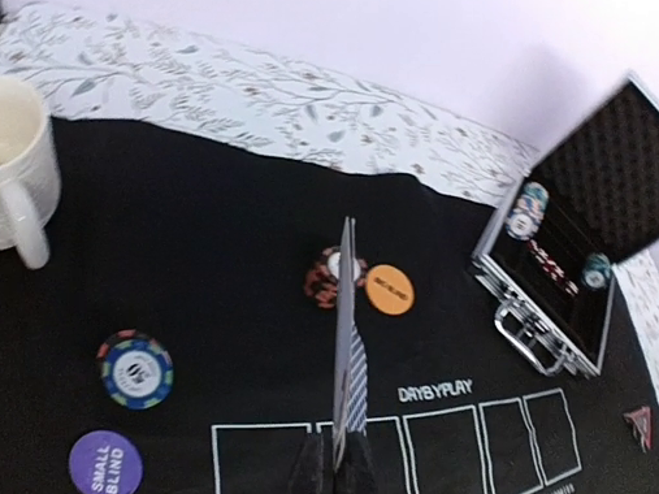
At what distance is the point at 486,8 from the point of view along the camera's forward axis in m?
0.471

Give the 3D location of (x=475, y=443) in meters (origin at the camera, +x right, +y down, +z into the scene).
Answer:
(0.127, 0.174, 0.350)

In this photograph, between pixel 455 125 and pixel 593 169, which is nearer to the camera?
pixel 593 169

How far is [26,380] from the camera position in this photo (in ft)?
0.761

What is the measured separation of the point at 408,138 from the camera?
0.536 meters

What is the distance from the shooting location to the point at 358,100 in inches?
20.89

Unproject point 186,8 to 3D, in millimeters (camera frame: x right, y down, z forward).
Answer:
(-166, -272, 441)

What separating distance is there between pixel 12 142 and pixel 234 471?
28.9 centimetres

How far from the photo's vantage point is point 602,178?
50.6cm

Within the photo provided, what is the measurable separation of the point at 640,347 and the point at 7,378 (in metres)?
0.757

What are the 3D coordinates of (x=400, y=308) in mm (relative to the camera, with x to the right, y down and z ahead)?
(64, 55, 391)

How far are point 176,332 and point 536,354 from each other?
1.194 feet

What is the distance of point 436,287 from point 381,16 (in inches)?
12.73

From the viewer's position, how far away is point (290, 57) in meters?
0.519

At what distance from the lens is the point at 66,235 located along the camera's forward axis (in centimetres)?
29.1

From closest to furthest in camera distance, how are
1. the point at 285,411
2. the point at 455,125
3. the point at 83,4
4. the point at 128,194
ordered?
the point at 285,411
the point at 128,194
the point at 83,4
the point at 455,125

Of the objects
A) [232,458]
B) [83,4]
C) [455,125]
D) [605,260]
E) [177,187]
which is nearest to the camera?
[232,458]

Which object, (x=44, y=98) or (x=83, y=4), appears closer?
(x=44, y=98)

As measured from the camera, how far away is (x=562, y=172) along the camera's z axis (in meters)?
0.540

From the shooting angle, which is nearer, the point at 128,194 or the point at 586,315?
the point at 128,194

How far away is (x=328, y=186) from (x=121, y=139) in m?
0.200

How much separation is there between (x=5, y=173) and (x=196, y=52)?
0.987ft

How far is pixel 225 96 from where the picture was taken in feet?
1.434
